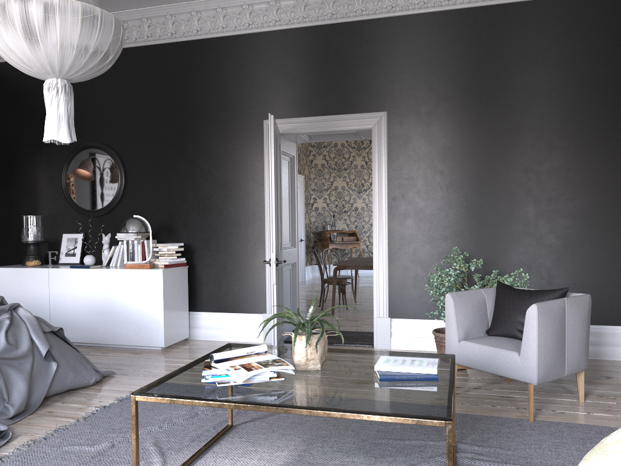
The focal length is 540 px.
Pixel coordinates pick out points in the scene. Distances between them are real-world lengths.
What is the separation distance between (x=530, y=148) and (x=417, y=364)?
11.3ft

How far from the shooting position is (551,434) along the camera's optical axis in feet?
11.0

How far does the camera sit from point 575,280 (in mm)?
5279

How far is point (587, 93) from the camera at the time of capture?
204 inches

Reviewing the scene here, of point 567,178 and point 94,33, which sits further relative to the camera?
point 567,178

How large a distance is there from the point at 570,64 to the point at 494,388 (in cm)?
322

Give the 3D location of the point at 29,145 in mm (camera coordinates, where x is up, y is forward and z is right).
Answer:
(1267, 6969, -3643)

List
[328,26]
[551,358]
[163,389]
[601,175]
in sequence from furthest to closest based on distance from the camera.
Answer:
[328,26]
[601,175]
[551,358]
[163,389]

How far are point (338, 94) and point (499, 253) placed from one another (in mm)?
2386

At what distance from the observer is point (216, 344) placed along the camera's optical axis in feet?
20.1

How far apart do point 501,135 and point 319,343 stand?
3582 millimetres

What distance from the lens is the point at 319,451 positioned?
10.4ft

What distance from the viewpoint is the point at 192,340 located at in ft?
20.7

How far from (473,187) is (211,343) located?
3.35 metres

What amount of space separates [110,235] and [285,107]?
2.55 metres

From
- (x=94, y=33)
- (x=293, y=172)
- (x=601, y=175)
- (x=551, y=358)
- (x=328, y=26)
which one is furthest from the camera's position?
(x=293, y=172)

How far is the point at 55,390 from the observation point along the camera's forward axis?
4.23 m

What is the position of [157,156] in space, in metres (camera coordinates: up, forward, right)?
(1.05, 6.47, -1.84)

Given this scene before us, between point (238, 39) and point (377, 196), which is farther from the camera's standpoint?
point (238, 39)

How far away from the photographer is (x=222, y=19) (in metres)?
6.12

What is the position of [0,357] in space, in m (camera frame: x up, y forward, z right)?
(-0.81, 3.81, -2.19)

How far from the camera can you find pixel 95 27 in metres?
3.08
